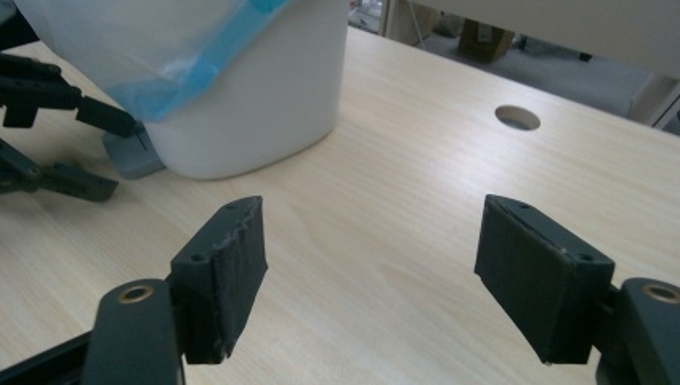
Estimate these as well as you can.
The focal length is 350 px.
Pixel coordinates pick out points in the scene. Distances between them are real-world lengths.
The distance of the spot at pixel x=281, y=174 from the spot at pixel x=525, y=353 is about 0.221m.
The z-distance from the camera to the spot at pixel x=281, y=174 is 0.305m.
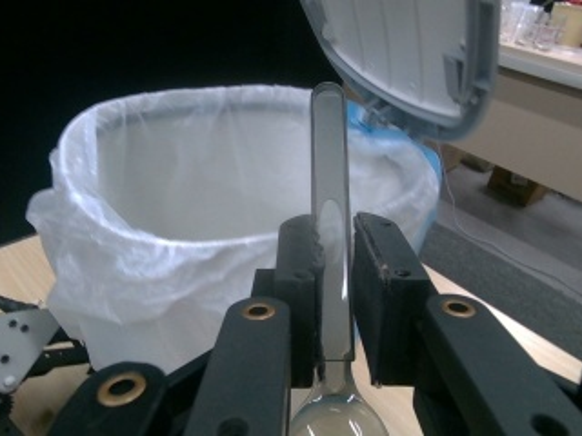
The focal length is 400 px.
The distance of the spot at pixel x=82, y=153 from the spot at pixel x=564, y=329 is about 1.539m.
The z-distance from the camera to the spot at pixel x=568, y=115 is 1.269m.
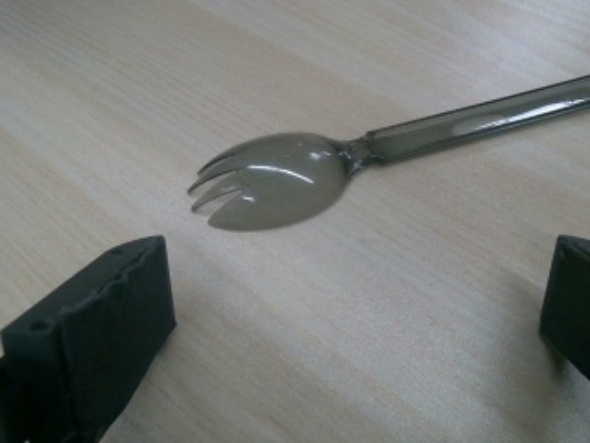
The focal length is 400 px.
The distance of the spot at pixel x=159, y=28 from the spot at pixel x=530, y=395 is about 0.167m.
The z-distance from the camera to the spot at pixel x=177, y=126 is 0.131m.
